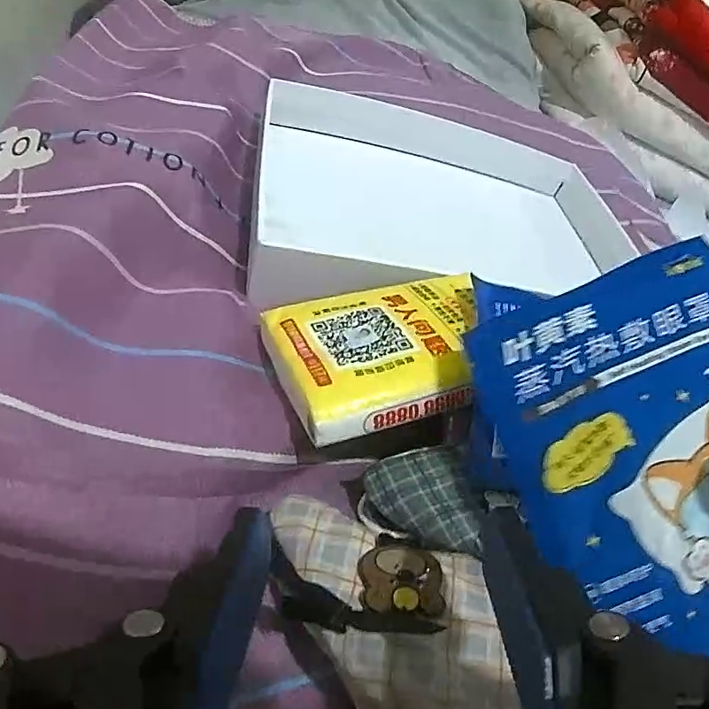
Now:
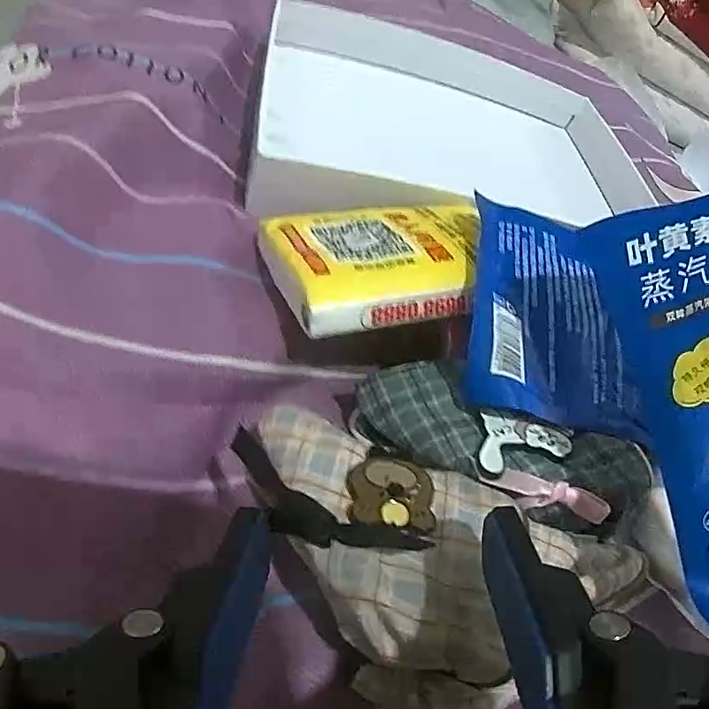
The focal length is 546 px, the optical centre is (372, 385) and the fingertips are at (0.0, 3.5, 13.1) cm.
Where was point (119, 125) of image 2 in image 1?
[120, 213]
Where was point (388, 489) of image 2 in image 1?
[398, 576]
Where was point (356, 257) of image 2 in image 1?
[356, 359]
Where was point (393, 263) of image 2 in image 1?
[392, 363]
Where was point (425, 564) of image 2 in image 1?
[436, 647]
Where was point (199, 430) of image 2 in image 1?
[212, 521]
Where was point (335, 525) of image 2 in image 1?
[348, 612]
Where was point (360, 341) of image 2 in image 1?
[365, 443]
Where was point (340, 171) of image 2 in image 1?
[338, 258]
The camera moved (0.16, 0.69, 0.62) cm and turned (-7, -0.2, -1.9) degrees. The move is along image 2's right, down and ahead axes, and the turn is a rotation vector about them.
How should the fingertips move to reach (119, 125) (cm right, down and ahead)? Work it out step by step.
In image 1: (120, 213)
Lens distortion: too large to triangulate
Depth by eye ≈ 19.0 cm
Right of the camera ≈ -10.5 cm
Down from the camera ≈ -10.8 cm
Offset = (right, down, depth) - fingertips = (-10.5, -10.8, 19.0) - (0.0, 3.5, 13.1) = (-10.5, -14.3, 5.9) cm
Between the fingers? no
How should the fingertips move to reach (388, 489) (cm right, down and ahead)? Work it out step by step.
In image 1: (398, 576)
Lens distortion: too large to triangulate
Depth by eye ≈ 13.7 cm
Right of the camera = (x - centre x) * depth / focal length = (388 - 372) * 13.7 / 546 = 0.4 cm
Down from the camera = (y - centre y) * depth / focal length = (489 - 385) * 13.7 / 546 = 2.6 cm
Offset = (right, down, depth) - fingertips = (0.4, 2.6, 13.7) - (0.0, 3.5, 13.1) = (0.4, -0.9, 0.6) cm
Between the fingers? maybe
